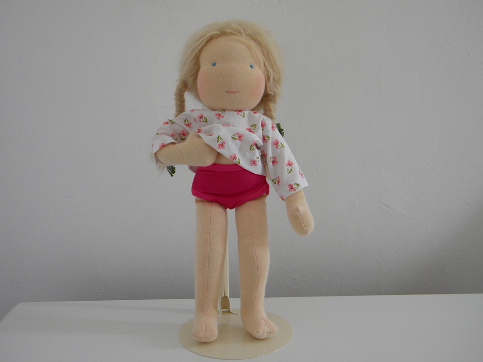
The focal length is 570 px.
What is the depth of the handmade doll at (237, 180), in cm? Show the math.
Edges: (201, 29), (269, 337)
Real span ≈ 40.1 cm
Span in pixels = √((269 - 201)² + (337 - 29)²) = 315 px
Distance from the camera = focal length × real span / span in pixels = 570 × 40.1 / 315 = 72.6 cm
